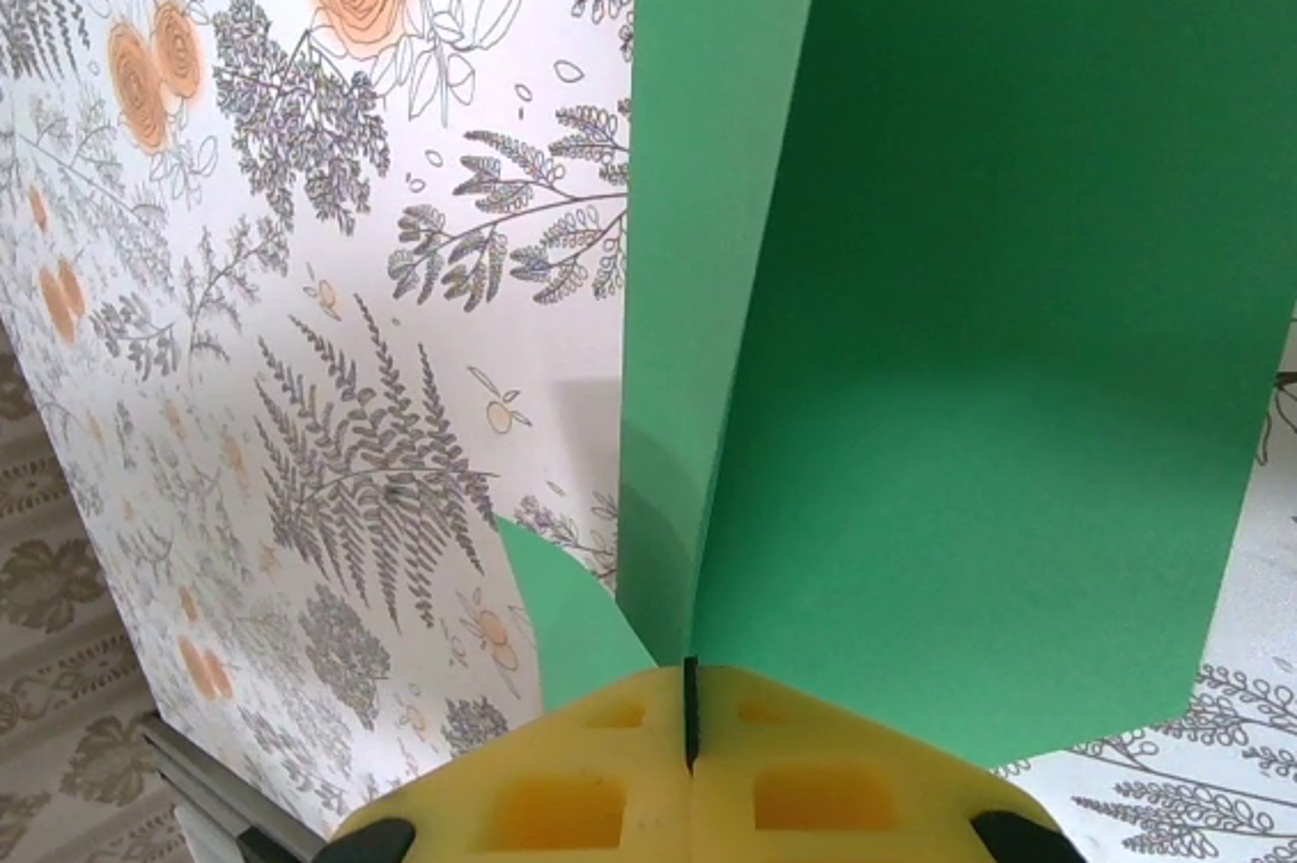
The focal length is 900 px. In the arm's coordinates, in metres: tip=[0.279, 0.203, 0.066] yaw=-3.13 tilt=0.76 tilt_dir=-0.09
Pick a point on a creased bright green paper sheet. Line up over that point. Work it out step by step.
Creased bright green paper sheet: pixel (1006, 164)
Where the gripper would land: (843, 589)
Offset right in the image ~ 0.010 m
Offset up in the image ~ 0.052 m
Image right, in the arm's axes = (cos(yaw), sin(yaw)) = (cos(-3.13), sin(-3.13)) = (-1.000, -0.012)
Image up, in the arm's axes = (-sin(yaw), cos(yaw)) = (0.012, -1.000)
Move = offset right * image right + offset up * image up = 0.010 * (-1.000, -0.012) + 0.052 * (0.012, -1.000) = (-0.009, -0.052) m
Target = tip + move = (0.279, 0.203) + (-0.009, -0.052) = (0.270, 0.151) m
Distance to move = sqrt((-0.009)**2 + (-0.052)**2) = 0.053 m
Lined up before the move (within 0.02 m)? 0.053 >= 0.02, so no
